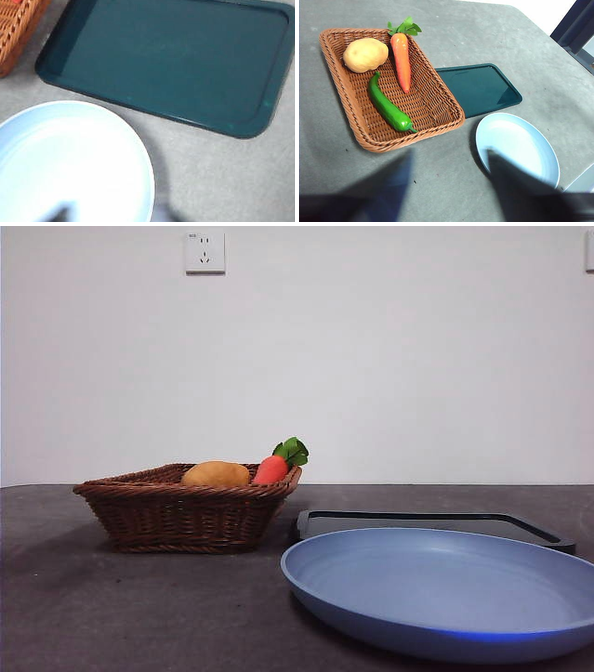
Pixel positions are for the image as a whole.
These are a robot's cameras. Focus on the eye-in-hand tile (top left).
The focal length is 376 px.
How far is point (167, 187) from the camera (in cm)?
35.5
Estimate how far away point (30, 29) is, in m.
0.453
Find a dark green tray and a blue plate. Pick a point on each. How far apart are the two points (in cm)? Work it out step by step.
Dark green tray: pixel (174, 50), depth: about 41.3 cm
Blue plate: pixel (41, 164), depth: about 39.5 cm
Offset across the image: about 18.8 cm
Depth offset = 41.3 - 39.5 = 1.8 cm
Straight-line distance = sqrt(offset across the image^2 + depth offset^2) = sqrt(18.8^2 + 1.8^2) = 18.9 cm
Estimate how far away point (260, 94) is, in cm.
37.1
